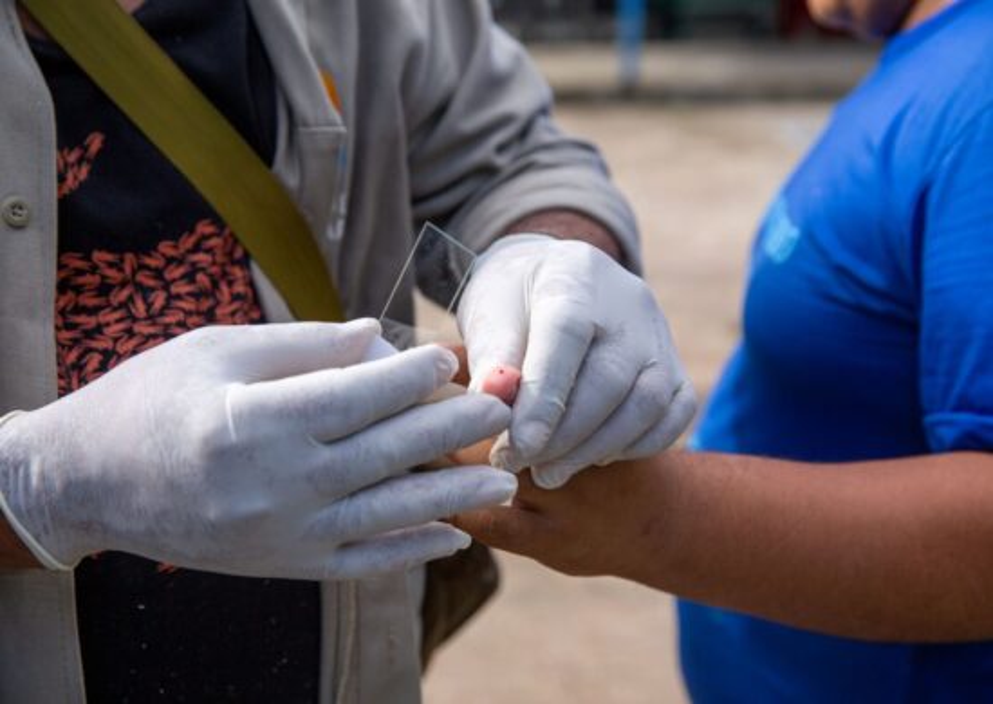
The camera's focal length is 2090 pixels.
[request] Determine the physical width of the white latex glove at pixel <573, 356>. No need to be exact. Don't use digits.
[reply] ninety-eight millimetres
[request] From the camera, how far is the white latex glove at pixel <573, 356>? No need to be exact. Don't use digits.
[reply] eight hundred eighty-two millimetres
